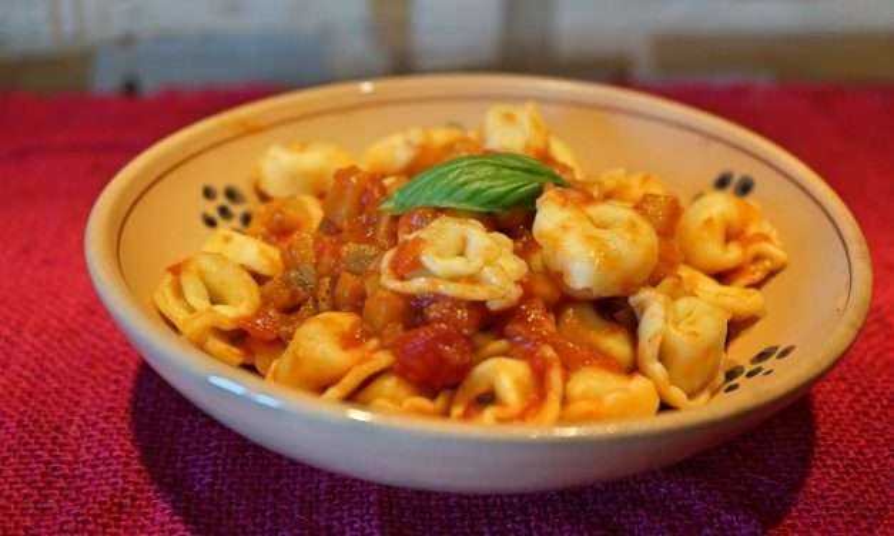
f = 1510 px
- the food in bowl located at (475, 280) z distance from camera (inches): 16
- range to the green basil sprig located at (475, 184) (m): 0.43
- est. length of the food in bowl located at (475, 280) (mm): 177
